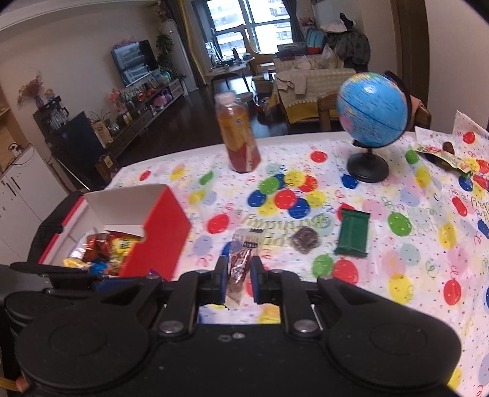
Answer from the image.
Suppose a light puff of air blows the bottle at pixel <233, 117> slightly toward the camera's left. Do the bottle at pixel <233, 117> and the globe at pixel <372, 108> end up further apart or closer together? further apart
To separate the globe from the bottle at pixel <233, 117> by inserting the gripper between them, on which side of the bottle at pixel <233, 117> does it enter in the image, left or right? right
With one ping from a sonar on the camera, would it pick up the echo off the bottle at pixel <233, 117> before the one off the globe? no
